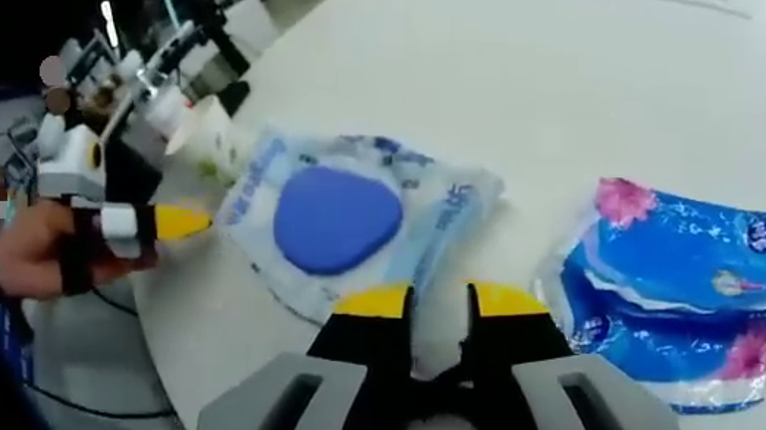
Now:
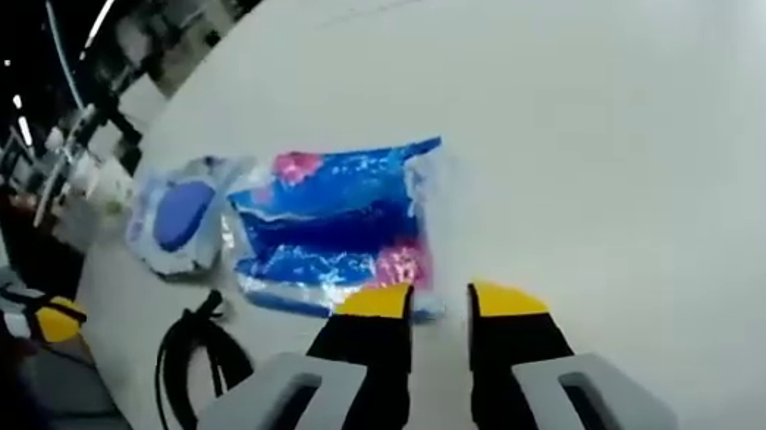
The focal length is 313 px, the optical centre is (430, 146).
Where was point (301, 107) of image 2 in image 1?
[546, 108]
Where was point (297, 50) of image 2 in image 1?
[501, 13]
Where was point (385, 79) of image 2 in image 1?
[667, 111]
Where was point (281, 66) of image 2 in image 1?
[481, 29]
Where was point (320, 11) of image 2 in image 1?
out of view
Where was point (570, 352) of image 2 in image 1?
on the gripper
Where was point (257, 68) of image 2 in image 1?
[437, 19]
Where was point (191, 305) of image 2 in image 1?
hidden
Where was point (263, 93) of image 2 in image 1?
[462, 60]
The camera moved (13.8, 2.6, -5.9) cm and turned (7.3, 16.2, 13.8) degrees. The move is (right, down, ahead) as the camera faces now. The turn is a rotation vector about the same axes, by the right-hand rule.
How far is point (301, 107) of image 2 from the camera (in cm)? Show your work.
In image 1: (546, 108)
Lens distortion: too large to triangulate
Depth ~ 27.8 cm
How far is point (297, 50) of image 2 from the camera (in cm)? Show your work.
In image 1: (501, 13)
Lens distortion: too large to triangulate
Depth ~ 38.7 cm
